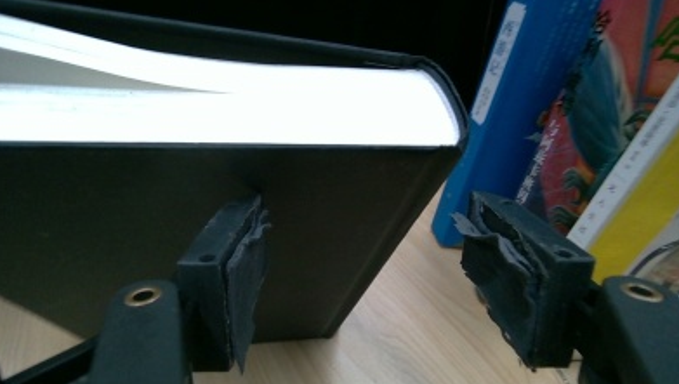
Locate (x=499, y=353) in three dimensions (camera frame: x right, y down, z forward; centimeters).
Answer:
(11.5, 11.7, 27.4)

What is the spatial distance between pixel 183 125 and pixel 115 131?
1.9 cm

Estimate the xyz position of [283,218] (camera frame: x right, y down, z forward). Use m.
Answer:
(-0.021, 0.010, 0.140)

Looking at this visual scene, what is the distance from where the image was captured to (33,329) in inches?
9.56

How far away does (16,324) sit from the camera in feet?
0.802

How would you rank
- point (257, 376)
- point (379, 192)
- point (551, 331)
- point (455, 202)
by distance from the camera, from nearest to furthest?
1. point (551, 331)
2. point (379, 192)
3. point (257, 376)
4. point (455, 202)

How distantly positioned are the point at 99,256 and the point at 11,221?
1.27 inches

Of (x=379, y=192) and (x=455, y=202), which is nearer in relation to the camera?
(x=379, y=192)

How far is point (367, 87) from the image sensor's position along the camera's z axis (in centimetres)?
12.8

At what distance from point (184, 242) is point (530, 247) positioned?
0.121 meters

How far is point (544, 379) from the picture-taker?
26.2 centimetres

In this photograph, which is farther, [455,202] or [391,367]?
[455,202]

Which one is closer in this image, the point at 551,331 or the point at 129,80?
the point at 551,331

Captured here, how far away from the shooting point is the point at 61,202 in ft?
0.394

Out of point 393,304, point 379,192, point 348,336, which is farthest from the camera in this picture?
point 393,304

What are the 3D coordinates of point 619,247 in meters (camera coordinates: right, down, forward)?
(0.167, 0.033, 0.226)

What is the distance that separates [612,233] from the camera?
219mm

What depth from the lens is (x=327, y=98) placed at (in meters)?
0.124

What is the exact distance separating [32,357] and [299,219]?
0.710ft

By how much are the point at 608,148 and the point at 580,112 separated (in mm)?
35

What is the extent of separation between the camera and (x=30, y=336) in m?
0.239

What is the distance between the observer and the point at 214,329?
0.070 meters

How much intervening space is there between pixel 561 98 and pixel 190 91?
0.704ft
